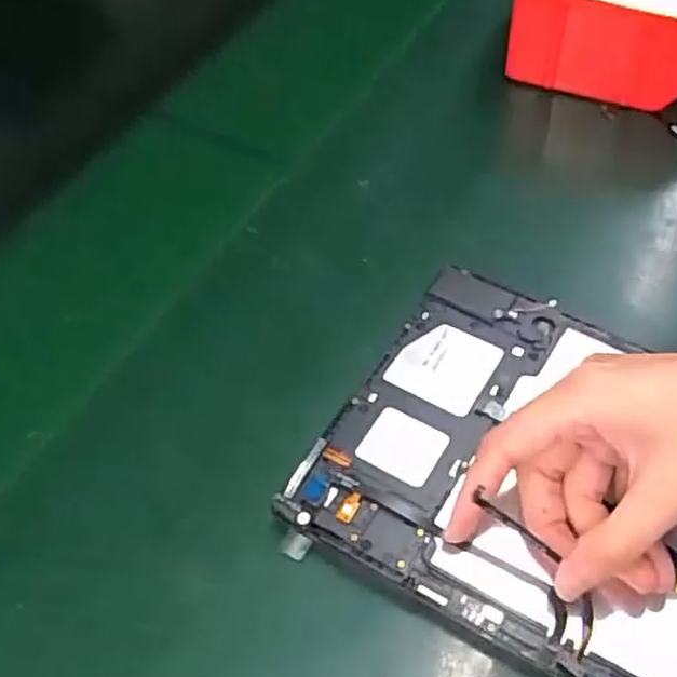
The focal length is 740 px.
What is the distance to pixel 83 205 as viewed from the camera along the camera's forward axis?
0.434 m

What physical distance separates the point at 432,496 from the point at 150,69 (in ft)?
3.311

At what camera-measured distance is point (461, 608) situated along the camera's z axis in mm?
272

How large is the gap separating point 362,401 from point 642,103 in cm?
27.0

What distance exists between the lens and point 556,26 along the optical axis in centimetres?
42.9

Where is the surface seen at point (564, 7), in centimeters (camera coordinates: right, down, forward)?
(12.8, -18.4, 41.6)

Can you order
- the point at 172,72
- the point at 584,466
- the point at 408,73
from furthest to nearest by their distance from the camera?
the point at 172,72 > the point at 408,73 > the point at 584,466

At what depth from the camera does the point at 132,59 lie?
3.740 feet

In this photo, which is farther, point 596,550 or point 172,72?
point 172,72

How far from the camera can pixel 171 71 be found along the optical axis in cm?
116.8

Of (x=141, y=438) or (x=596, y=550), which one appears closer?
(x=596, y=550)

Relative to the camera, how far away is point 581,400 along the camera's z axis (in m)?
0.256

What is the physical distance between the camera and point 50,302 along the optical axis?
1.324ft

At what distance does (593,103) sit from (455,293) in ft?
0.618

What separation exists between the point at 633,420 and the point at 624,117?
0.271 meters

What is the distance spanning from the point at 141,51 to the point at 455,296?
0.935 metres

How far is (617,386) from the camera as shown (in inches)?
9.97

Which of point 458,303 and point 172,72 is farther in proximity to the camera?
point 172,72

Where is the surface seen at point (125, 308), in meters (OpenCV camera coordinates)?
(-0.106, -0.014, 0.397)

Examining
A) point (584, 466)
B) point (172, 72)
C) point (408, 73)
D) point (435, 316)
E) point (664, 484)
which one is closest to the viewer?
point (664, 484)

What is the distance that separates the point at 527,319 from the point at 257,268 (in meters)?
0.141

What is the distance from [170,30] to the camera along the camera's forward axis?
113.8 centimetres

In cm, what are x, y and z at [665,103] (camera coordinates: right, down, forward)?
(19.9, -14.2, 43.8)
